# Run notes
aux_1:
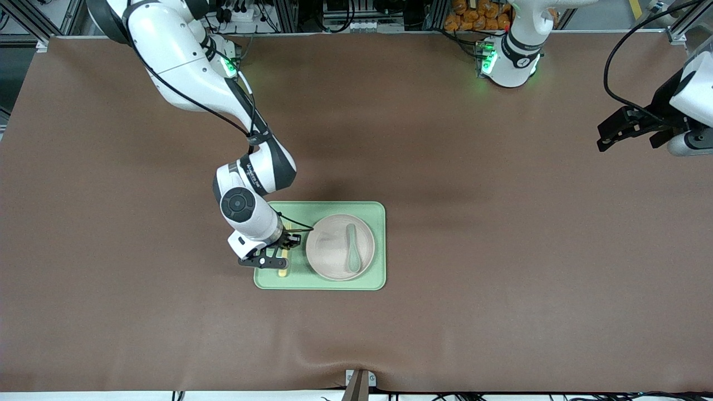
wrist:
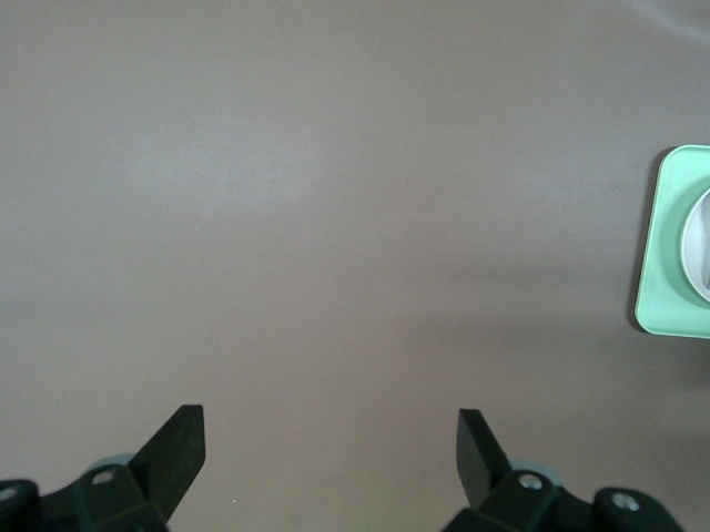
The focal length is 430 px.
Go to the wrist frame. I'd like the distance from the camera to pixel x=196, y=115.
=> 604 mm from the camera.
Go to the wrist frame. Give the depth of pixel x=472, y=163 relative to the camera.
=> It's 601 mm away.
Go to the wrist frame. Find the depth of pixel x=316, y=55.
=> The depth is 589 mm.
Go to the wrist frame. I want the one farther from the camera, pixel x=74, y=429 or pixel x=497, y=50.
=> Pixel x=74, y=429, I'd say.
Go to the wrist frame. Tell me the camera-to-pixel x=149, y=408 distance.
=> Around 661 mm.
